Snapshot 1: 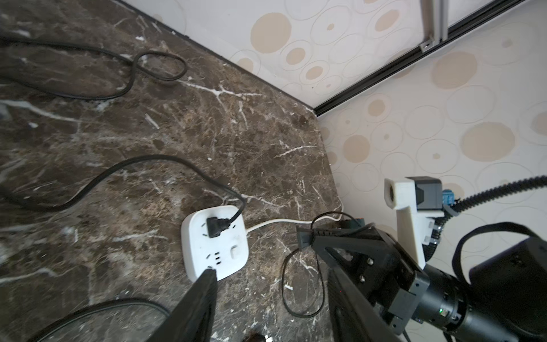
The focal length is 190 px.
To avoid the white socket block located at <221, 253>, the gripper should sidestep right.
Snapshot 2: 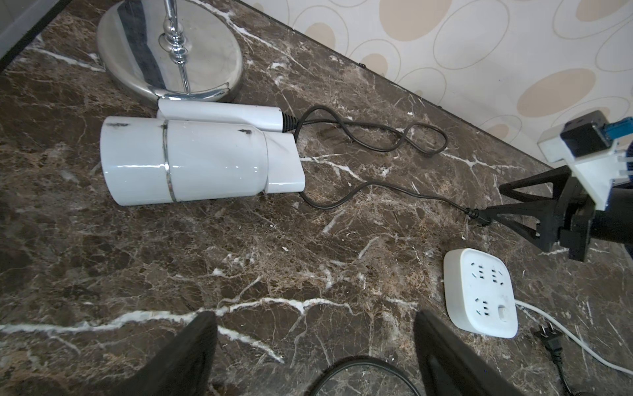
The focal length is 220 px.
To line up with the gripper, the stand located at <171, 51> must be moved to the right in this image.
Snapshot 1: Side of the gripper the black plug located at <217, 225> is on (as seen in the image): left
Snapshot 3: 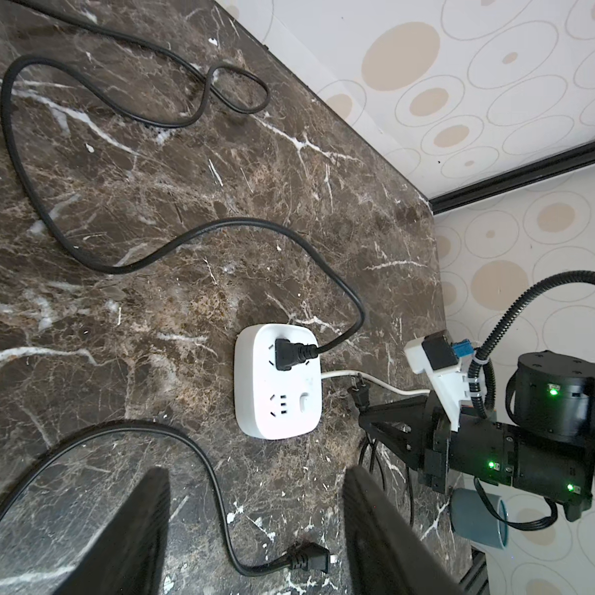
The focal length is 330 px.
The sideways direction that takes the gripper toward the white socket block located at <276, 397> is right.
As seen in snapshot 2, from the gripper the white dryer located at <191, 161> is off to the left.
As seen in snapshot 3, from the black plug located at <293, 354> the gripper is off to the left.
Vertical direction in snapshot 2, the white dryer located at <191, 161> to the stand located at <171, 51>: up.
